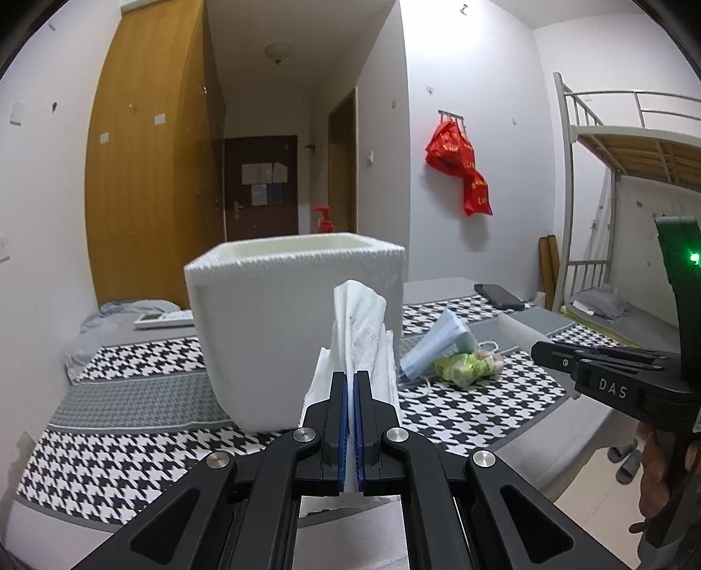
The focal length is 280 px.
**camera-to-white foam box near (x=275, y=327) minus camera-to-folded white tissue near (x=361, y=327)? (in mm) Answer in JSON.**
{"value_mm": 60}

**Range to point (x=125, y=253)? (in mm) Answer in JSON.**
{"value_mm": 1126}

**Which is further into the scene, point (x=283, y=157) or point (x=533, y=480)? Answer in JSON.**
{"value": "point (x=283, y=157)"}

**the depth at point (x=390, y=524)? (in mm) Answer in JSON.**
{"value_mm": 137}

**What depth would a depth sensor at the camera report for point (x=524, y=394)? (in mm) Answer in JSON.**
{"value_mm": 265}

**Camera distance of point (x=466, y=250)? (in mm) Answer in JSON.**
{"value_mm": 1708}

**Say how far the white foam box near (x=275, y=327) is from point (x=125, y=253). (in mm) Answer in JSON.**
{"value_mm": 1478}

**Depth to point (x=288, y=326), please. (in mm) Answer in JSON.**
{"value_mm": 206}

